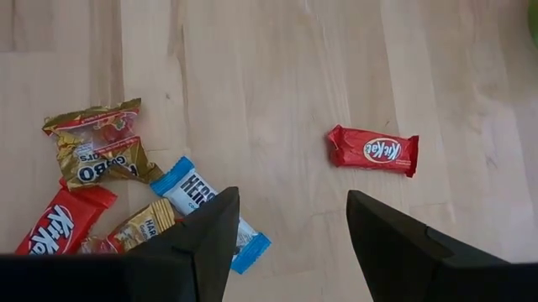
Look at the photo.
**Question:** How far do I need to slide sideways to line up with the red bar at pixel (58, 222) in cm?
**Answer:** 15.4 left

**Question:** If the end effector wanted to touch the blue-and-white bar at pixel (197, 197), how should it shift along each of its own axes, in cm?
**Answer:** 6.5 left; 4.6 down; 8.1 forward

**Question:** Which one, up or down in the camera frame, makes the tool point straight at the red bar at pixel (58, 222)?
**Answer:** down

